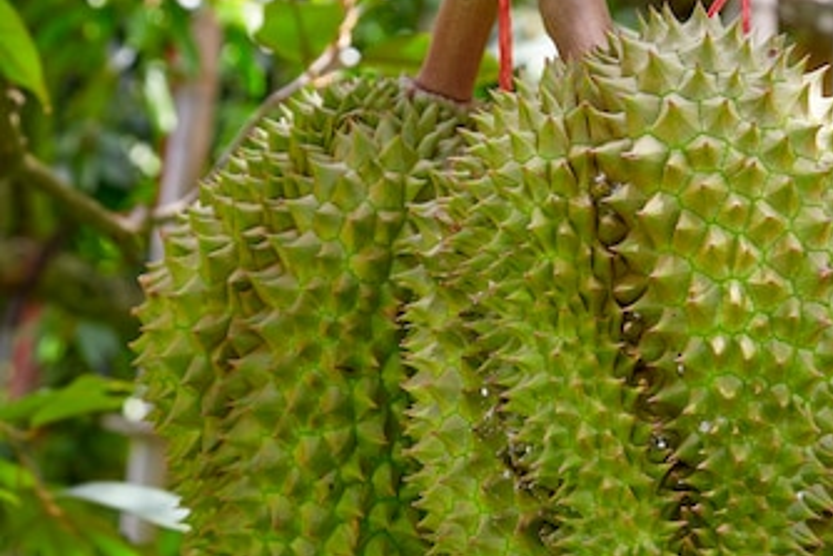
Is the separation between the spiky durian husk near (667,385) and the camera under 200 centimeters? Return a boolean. True
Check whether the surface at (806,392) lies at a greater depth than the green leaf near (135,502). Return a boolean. False
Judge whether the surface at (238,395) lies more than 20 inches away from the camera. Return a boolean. True
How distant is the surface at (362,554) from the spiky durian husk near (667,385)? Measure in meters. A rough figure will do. Approx. 0.15 meters
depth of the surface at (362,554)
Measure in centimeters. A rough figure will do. Approx. 100 centimeters
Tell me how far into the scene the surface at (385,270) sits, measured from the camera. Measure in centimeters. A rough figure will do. Approx. 100 centimeters
